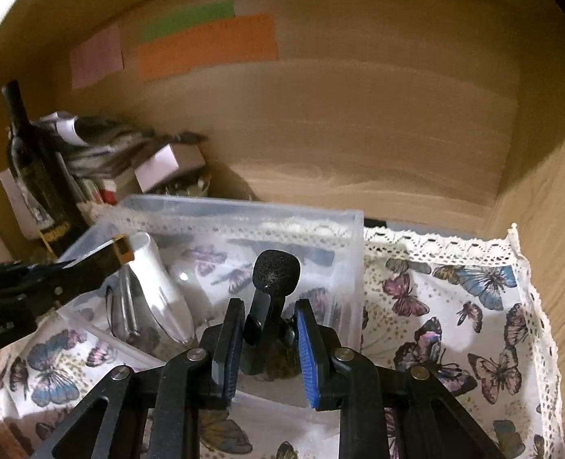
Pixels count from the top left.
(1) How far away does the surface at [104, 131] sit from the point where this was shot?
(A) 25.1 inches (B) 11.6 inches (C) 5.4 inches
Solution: (B) 11.6 inches
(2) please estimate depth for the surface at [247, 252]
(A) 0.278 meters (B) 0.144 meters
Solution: (A) 0.278 meters
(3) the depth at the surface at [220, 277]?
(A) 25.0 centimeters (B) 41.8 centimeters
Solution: (A) 25.0 centimeters
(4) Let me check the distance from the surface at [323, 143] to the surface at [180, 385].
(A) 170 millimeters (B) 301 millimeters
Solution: (B) 301 millimeters
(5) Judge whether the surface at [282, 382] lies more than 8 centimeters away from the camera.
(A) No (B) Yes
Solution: (B) Yes
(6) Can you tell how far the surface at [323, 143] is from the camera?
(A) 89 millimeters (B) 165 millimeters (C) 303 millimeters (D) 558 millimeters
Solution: (C) 303 millimeters
